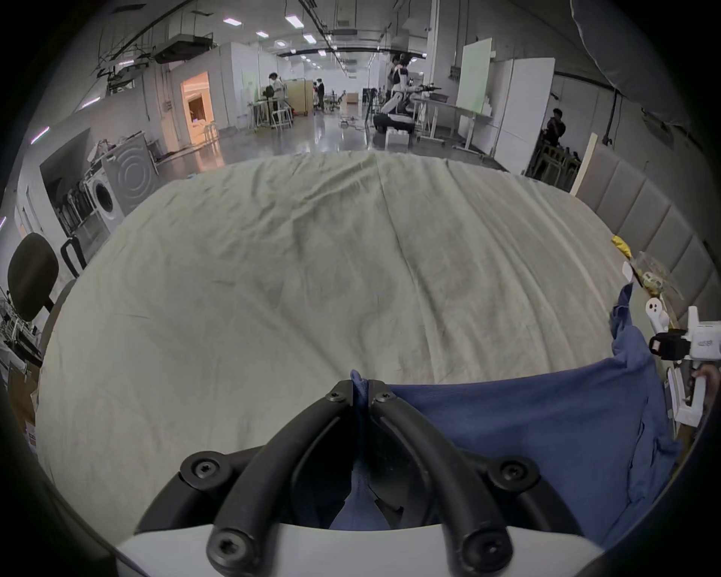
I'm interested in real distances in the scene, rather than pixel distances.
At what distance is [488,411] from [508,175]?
0.901m

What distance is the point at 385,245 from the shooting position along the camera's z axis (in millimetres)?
305

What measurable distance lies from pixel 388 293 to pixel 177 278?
31.9cm

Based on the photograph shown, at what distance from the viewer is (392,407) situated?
0.079 meters

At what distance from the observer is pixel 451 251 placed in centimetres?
30.4

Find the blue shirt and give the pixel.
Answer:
(527, 430)

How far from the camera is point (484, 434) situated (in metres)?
0.104

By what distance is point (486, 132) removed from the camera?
8.136 ft

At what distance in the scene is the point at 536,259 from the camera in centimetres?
31.1

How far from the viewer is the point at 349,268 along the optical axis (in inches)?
10.77

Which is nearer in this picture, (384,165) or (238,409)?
(238,409)

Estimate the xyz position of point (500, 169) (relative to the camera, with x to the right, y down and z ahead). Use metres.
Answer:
(1.997, -1.705, 2.318)

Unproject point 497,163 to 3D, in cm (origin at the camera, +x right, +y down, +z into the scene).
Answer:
(209.0, -193.8, 247.7)

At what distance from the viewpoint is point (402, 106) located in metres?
2.896

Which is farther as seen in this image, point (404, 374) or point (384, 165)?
point (384, 165)

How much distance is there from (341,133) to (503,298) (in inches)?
160.11

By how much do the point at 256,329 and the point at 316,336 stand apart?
0.068 m
